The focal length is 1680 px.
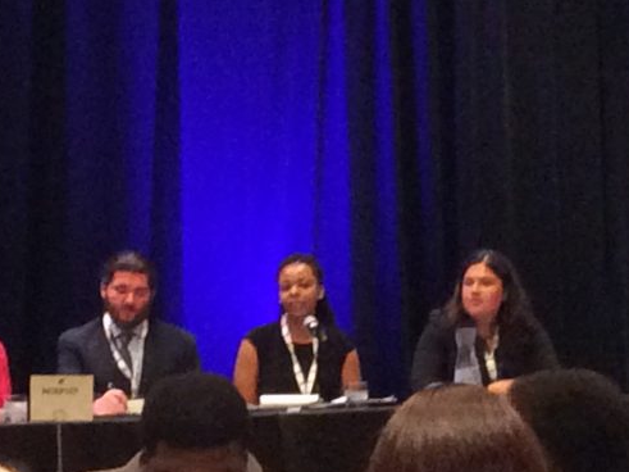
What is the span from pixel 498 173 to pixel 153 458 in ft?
17.4

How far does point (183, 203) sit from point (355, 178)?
927 millimetres

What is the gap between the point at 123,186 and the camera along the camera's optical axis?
8640 mm

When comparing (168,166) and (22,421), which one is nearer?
(22,421)

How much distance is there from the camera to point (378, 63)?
852cm

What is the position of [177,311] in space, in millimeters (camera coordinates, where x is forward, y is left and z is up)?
(8693, 712, -389)

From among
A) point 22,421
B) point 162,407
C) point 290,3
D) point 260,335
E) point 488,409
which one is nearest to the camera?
point 488,409

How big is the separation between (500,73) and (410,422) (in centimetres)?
638

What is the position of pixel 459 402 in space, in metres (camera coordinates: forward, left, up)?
(2.01, -0.17, -0.20)

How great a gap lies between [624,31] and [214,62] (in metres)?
2.09

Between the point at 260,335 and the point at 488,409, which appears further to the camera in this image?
the point at 260,335

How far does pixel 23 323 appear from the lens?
8429 mm

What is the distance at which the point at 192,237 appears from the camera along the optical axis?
28.7ft

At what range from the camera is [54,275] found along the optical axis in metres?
8.55

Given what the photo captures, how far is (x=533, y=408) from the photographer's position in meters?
3.05

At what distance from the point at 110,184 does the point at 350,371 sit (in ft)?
6.43

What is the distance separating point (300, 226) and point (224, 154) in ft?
1.80

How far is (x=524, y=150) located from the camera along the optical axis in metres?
8.34

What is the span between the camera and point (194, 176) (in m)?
8.76

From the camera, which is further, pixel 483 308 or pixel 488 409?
pixel 483 308

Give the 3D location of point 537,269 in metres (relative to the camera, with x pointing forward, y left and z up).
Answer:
(8.33, -1.10, -0.17)

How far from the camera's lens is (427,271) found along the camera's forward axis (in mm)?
8482

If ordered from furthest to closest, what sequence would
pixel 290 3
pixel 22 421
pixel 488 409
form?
pixel 290 3, pixel 22 421, pixel 488 409
